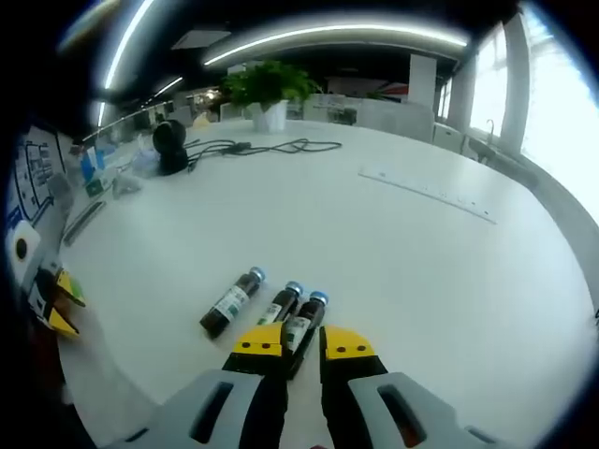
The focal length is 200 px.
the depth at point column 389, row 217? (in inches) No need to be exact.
10 in
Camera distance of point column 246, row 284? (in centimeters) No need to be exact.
15 cm
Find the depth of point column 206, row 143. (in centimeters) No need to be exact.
63 cm
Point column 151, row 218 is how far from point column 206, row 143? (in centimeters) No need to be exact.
51 cm
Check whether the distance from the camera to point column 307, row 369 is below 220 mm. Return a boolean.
true
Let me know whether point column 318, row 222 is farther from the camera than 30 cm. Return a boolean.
false
